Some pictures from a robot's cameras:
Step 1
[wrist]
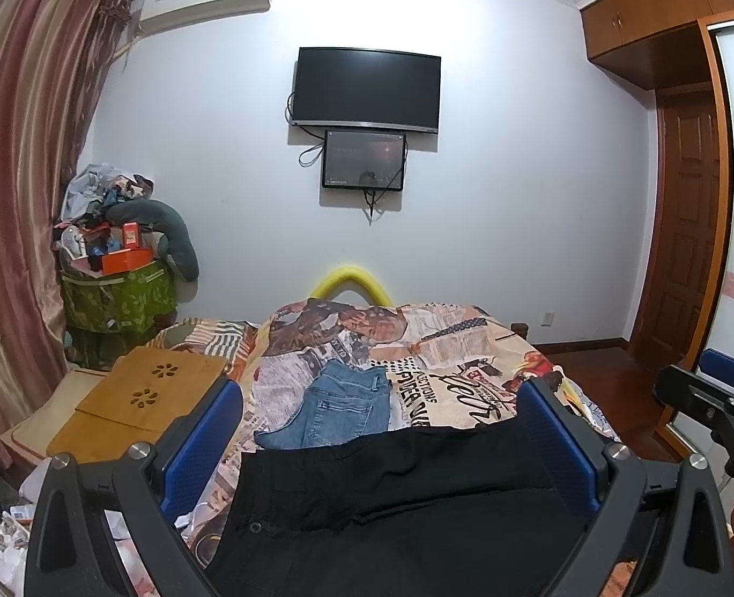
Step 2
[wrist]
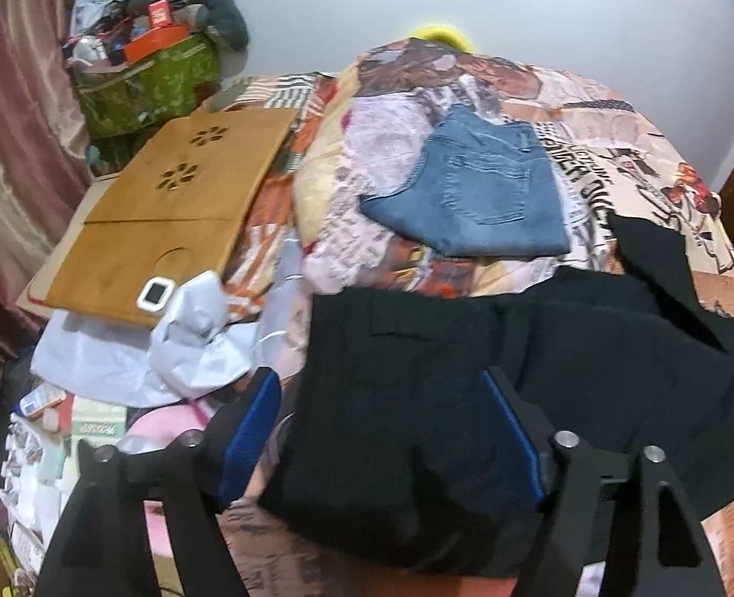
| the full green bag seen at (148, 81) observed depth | 0.83 meters |
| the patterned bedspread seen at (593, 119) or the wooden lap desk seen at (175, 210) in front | the wooden lap desk |
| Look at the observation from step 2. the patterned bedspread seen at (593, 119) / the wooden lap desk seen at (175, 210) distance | 0.79 meters |
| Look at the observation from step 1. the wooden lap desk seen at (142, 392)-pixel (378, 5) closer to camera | the wooden lap desk seen at (142, 392) |
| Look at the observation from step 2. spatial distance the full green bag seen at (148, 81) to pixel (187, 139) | 0.74 meters |
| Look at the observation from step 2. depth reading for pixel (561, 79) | 0.54 meters |
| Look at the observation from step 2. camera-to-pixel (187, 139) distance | 0.53 meters |
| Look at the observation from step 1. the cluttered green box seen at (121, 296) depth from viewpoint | 1.22 meters |
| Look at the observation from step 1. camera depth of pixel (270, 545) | 0.32 meters |
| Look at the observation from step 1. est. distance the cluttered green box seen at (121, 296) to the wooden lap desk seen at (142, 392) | 0.84 meters |
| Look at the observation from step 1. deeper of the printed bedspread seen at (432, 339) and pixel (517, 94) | pixel (517, 94) |
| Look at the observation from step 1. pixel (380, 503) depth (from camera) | 0.37 meters |
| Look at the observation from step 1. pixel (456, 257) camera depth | 1.75 meters |
